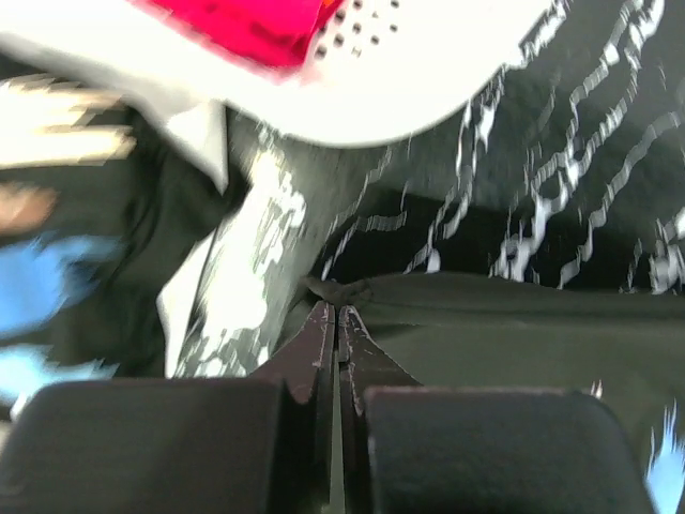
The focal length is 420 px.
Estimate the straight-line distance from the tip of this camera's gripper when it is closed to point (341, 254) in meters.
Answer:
0.137

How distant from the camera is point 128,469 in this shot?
1.17 inches

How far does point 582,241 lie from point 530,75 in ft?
0.370

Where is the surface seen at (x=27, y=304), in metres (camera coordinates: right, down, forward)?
(-0.169, 0.023, 0.220)

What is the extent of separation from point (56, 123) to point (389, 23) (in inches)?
7.26

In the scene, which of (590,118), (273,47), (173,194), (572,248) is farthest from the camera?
(572,248)

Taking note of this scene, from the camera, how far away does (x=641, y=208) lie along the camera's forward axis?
0.268 meters

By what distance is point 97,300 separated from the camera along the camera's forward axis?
0.745ft

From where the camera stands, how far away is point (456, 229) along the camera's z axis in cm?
27.7

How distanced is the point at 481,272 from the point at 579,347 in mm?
75

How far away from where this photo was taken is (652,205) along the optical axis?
0.267 m

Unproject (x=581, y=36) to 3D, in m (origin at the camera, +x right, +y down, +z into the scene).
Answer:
(0.138, -0.130, 0.240)

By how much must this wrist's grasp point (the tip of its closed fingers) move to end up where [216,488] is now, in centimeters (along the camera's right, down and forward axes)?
(-1.0, 0.1, -11.2)

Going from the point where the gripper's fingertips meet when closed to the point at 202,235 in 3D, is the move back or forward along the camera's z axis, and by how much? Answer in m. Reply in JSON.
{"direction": "forward", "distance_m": 0.096}

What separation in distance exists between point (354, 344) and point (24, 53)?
0.782ft

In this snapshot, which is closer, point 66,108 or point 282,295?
point 66,108

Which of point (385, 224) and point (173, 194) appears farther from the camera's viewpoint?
point (385, 224)

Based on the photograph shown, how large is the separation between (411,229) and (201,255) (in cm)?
14.2

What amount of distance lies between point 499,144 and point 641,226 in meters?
0.112

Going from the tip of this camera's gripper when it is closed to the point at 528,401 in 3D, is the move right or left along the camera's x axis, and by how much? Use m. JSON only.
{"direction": "right", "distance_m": 0.017}

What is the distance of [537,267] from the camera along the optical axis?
28.3 centimetres

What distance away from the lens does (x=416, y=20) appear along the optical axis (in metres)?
0.232

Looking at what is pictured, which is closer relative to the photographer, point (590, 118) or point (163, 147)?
point (163, 147)

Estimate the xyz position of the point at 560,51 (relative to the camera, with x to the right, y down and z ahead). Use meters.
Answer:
(0.127, -0.123, 0.242)

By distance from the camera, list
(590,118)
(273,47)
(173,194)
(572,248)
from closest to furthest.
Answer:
(273,47) < (173,194) < (590,118) < (572,248)

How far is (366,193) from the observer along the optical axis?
0.890 ft

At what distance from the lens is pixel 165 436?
3.2 centimetres
